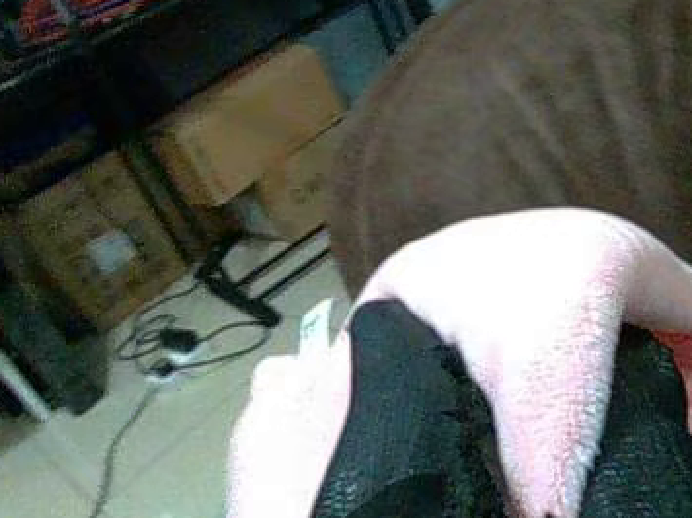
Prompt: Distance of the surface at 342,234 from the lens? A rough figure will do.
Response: The surface at 342,234 sits about 74 cm away.

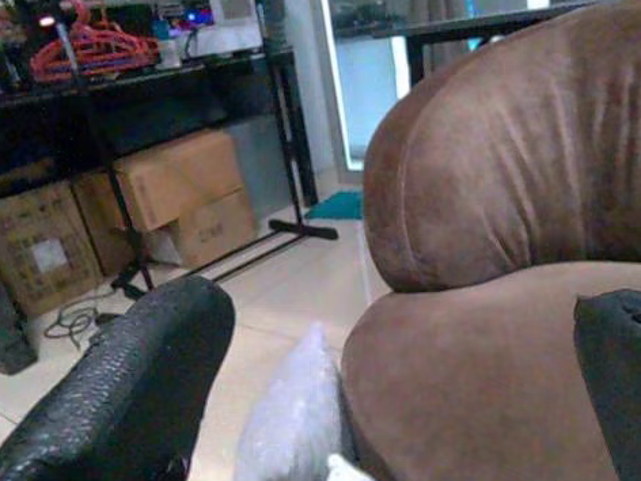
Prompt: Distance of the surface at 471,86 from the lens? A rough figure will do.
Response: The surface at 471,86 sits about 78 cm away.

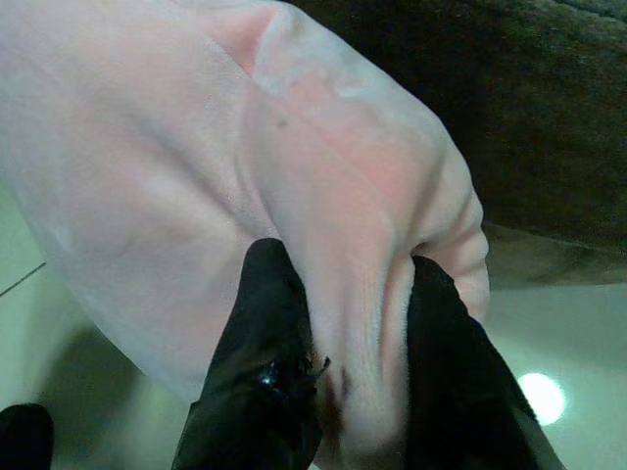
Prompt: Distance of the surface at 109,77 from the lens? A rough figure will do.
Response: The surface at 109,77 sits about 10 cm away.

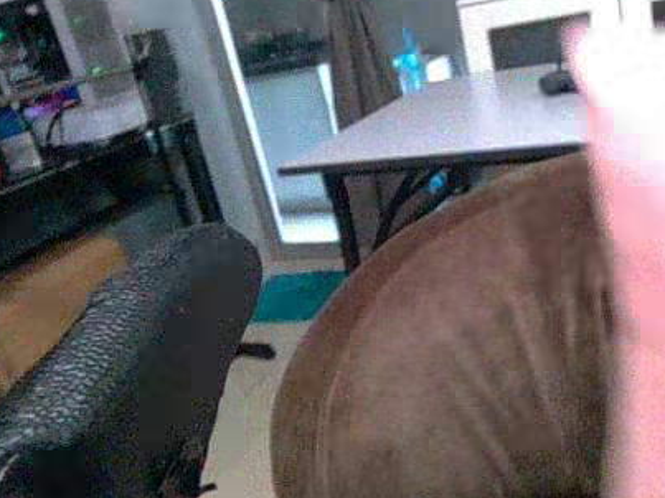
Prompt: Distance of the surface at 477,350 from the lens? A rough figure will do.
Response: The surface at 477,350 sits about 71 cm away.

